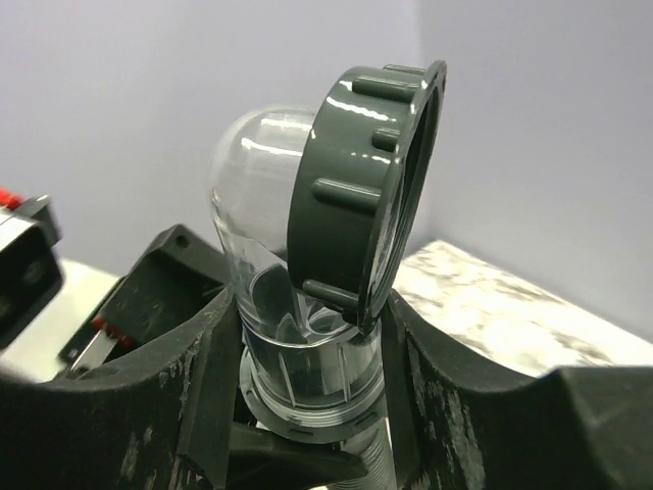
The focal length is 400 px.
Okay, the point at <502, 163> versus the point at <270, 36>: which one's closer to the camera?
point at <270, 36>
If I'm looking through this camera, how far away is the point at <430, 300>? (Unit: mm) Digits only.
782
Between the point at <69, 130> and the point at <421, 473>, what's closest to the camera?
point at <421, 473>
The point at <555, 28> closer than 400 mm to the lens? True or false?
False.
